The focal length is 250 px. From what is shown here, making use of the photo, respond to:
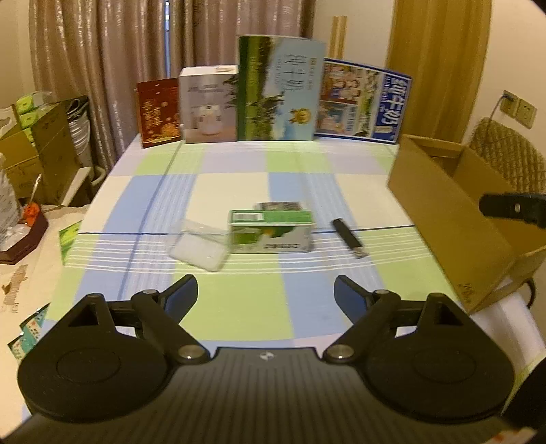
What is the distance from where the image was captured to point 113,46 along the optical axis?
3.362ft

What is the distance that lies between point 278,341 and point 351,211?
0.282m

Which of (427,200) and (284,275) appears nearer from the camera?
(284,275)

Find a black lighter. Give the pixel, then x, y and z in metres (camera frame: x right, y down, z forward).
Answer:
(349,238), at (0.133, 0.034, 0.394)

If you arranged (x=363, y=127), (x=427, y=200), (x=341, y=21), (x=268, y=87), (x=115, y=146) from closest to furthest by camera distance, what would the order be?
(x=427, y=200), (x=268, y=87), (x=363, y=127), (x=341, y=21), (x=115, y=146)

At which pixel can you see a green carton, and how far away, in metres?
[271, 231], 0.348 metres

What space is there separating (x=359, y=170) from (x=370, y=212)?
15.0 centimetres

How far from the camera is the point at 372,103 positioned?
0.627 meters

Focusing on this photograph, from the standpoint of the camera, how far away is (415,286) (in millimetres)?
330

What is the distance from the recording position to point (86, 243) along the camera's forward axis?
35.0cm

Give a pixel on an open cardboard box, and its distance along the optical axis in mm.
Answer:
[450, 214], 330 mm

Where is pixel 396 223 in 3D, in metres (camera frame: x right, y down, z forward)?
(0.245, 0.013, 0.438)

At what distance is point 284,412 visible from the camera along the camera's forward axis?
4.1 centimetres

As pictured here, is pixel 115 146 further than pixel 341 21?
Yes

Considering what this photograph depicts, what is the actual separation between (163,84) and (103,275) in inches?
17.49

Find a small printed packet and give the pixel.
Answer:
(280, 205)

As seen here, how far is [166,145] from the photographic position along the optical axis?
1.980 feet

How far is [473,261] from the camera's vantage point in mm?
279

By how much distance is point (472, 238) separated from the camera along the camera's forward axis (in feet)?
0.923

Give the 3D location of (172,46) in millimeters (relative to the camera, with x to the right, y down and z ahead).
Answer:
(-523, -948, 1116)

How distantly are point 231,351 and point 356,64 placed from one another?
705mm

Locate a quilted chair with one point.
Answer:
[508,153]

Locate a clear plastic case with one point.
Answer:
[200, 246]
